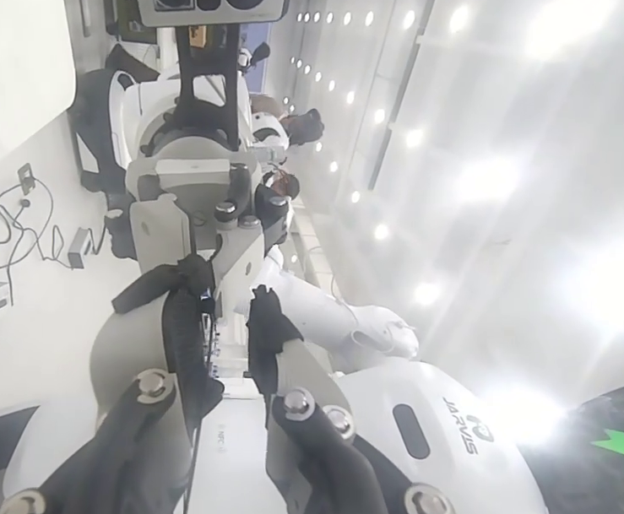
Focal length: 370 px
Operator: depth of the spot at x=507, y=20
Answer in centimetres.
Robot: 494.4 cm.
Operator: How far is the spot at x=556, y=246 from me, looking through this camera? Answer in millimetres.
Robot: Roughly 4309 mm.
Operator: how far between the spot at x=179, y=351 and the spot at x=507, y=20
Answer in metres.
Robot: Looks like 5.793 m.
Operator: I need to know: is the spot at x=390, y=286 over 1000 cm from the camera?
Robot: no
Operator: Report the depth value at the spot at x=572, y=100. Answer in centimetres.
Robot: 437.5 cm or so.
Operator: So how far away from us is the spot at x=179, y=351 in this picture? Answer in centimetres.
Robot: Maybe 9.9 cm.
